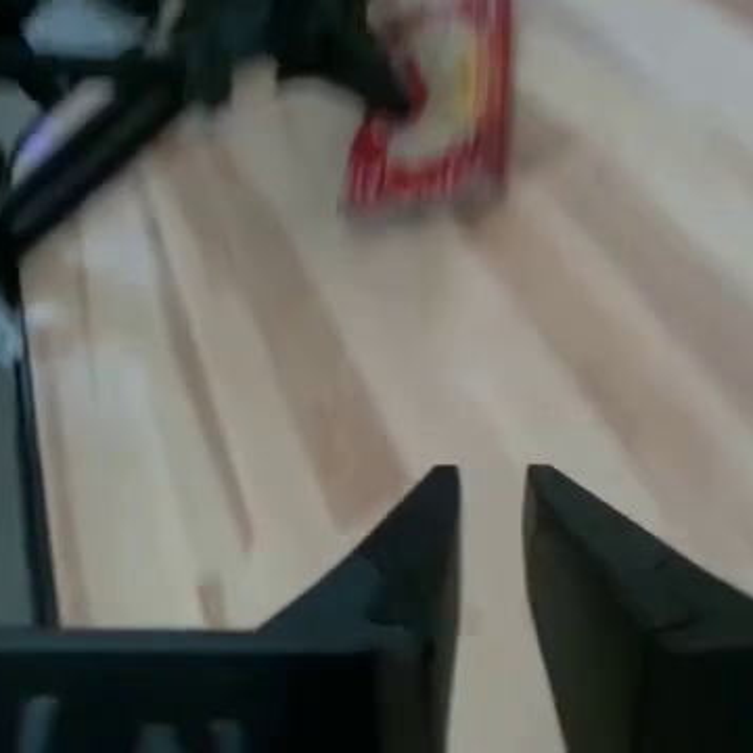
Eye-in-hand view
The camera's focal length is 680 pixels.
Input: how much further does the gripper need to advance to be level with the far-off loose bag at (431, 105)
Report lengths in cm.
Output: 35.5 cm
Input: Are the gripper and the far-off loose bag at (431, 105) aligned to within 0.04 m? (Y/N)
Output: N
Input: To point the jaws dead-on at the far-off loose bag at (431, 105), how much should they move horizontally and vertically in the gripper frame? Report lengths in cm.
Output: 0.7 cm to the left, 6.8 cm up
